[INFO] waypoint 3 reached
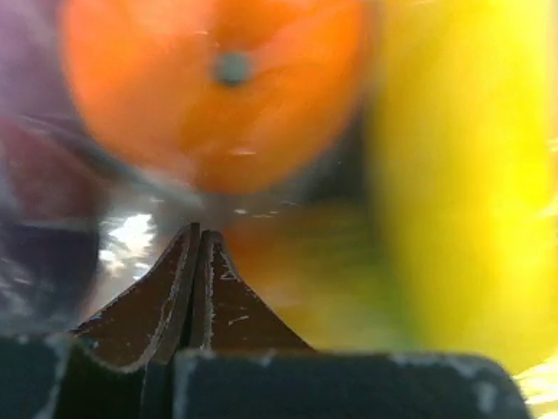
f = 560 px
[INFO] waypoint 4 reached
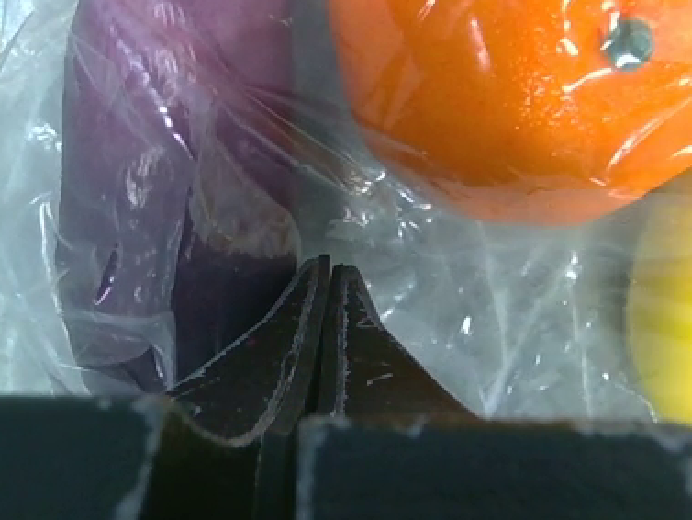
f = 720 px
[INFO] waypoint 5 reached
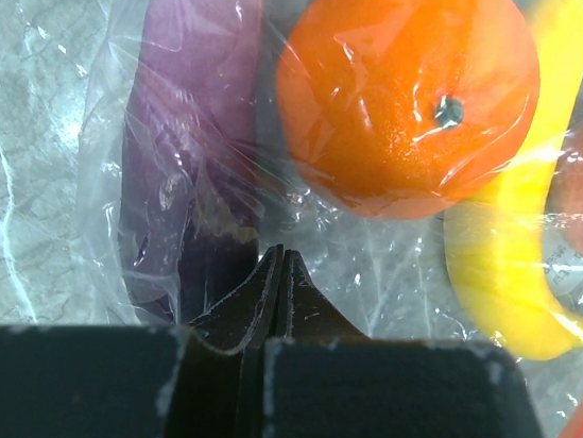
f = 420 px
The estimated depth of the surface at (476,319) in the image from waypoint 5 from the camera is 0.184 metres.
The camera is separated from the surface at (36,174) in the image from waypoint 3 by 0.177 metres.
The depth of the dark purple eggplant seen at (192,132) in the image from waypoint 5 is 0.150 metres.
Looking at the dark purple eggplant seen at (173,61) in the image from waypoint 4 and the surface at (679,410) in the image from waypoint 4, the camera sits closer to the dark purple eggplant seen at (173,61) in the image from waypoint 4.
